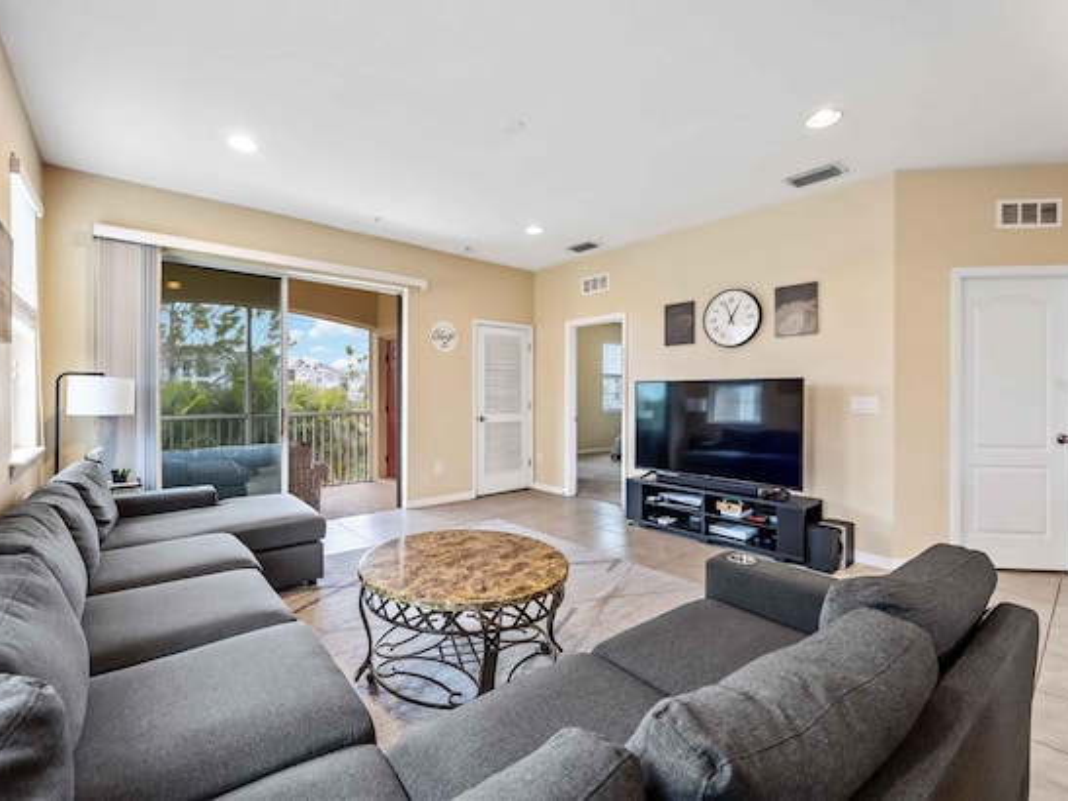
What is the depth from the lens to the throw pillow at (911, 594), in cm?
114.3
